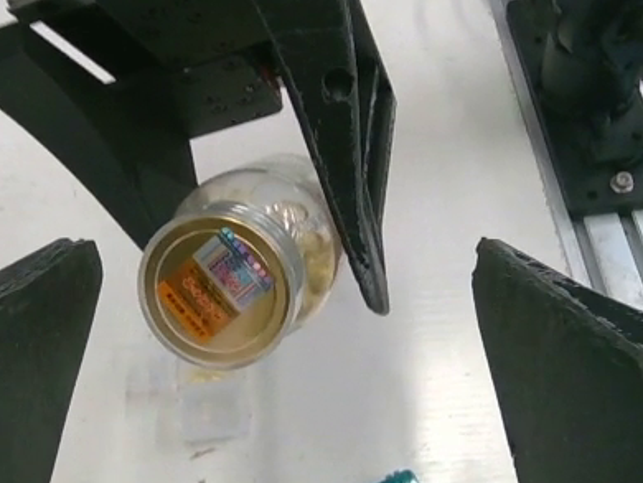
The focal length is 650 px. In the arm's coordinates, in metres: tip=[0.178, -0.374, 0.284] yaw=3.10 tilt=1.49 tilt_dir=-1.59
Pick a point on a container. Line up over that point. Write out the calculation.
Container: pixel (241, 266)
Spot straight below the gripper: (286, 266)
Offset right in the picture ≈ -0.011 m
Offset up in the picture ≈ 0.001 m
Picture right, in the arm's axes = (cos(yaw), sin(yaw)) = (cos(3.10), sin(3.10)) = (-0.999, 0.042)
Picture up, in the arm's axes = (-sin(yaw), cos(yaw)) = (-0.042, -0.999)
Move = offset right * picture right + offset up * picture up = -0.011 * (-0.999, 0.042) + 0.001 * (-0.042, -0.999) = (0.011, -0.001) m
Goal = tip + move = (0.178, -0.374) + (0.011, -0.001) = (0.189, -0.375) m
Distance to move = sqrt(0.011^2 + (-0.001)^2) = 0.011 m
Already lined up (within 0.02 m)? 0.011 < 0.02, so yes
